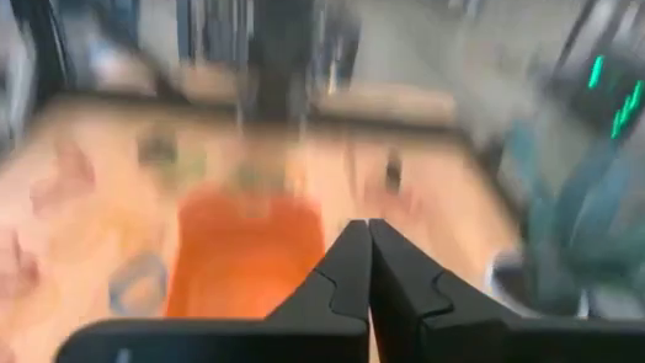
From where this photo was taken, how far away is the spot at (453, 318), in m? 0.061 m
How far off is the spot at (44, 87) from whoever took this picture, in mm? 625 mm
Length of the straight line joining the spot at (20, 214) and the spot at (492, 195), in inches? 25.4 in
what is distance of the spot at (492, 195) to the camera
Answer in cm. 64.2 cm
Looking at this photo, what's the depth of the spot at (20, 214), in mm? 451 mm
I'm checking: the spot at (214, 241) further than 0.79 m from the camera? no
